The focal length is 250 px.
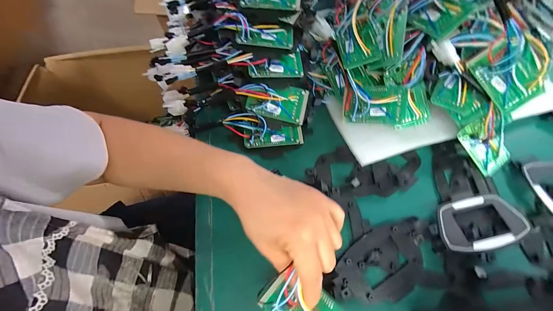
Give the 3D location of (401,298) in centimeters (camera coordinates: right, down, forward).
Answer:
(13.4, 15.4, 27.3)

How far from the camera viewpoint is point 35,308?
18.8 centimetres

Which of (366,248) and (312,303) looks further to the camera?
(366,248)

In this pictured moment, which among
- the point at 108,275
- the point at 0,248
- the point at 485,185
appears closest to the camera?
the point at 0,248

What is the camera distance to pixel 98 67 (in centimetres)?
89.4

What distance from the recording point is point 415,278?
0.283m

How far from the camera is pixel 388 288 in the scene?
27.7 cm

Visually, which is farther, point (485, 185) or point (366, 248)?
point (485, 185)

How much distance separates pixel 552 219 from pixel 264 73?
39.7 centimetres

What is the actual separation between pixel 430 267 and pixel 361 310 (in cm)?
9.6

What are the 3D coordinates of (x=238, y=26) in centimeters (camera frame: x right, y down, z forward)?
(-5.0, -17.2, 33.7)

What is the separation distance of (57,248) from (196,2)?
1.161 ft

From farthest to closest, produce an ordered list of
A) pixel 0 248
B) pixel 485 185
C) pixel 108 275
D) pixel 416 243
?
pixel 485 185
pixel 416 243
pixel 108 275
pixel 0 248

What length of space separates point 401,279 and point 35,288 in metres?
0.335

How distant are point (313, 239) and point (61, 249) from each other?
22.4 centimetres

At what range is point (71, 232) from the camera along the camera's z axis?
0.779ft

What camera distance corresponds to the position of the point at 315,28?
0.375 m

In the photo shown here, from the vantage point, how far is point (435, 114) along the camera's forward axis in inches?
13.49

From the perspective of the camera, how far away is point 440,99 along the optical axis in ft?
1.074

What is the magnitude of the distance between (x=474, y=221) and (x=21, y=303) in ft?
1.474

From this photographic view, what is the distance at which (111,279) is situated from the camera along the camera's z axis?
27.1 cm

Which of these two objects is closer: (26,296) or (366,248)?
(26,296)

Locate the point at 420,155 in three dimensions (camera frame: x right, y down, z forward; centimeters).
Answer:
(20.0, 0.0, 35.3)
